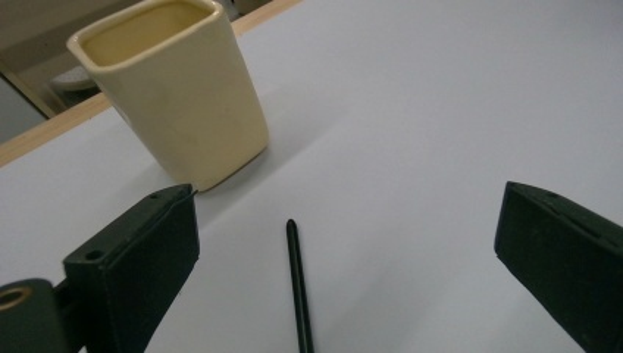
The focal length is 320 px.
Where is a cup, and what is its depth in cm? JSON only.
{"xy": [159, 55], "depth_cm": 16.6}
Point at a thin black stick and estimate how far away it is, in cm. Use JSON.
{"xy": [303, 327], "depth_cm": 16.6}
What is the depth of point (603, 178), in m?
0.191
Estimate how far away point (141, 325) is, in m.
0.067
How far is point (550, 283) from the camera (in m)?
0.074
